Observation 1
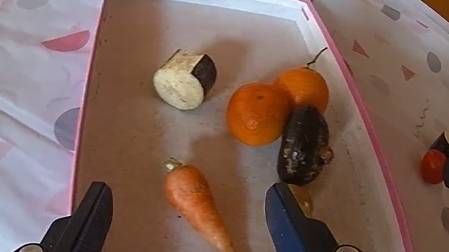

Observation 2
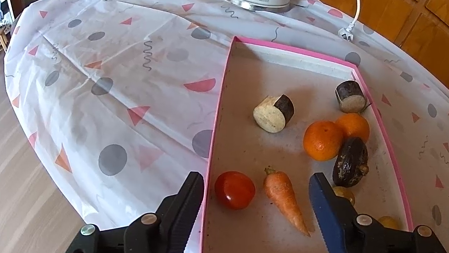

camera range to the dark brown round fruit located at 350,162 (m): 0.173
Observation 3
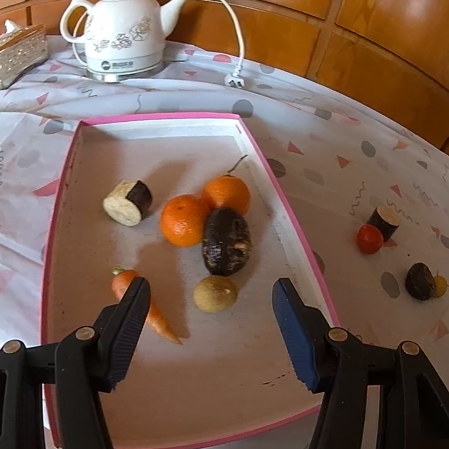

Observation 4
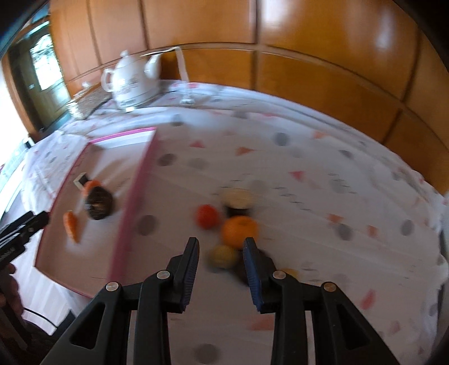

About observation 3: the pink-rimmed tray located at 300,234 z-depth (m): 0.194
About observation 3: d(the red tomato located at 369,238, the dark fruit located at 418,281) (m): 0.077
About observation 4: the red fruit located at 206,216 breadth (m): 0.030
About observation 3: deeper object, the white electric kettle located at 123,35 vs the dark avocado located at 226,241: white electric kettle
